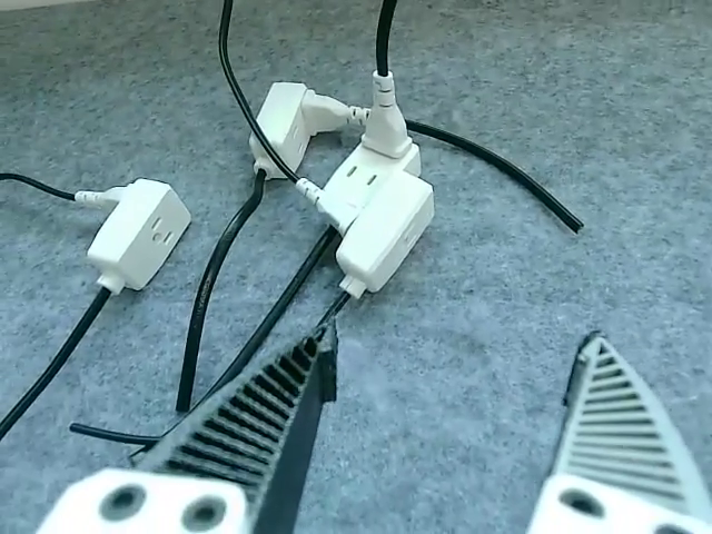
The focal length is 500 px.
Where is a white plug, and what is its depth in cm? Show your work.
Location: (135, 241)
Edge pixels: (104, 286), (169, 186)
Size in the image = sqrt((169 - 104)^2 + (286 - 186)^2) = 119 px
Real size ≈ 5.4 cm
Depth = focal length * real size / size in the image = 500 * 5.4 / 119 = 22.7 cm
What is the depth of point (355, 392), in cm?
19.6
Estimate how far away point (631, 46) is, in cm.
28.9
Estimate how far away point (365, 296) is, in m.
0.220
